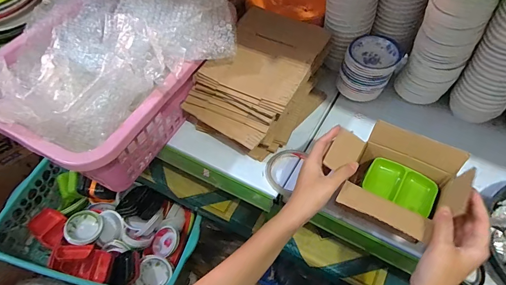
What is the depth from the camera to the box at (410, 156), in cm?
46.0
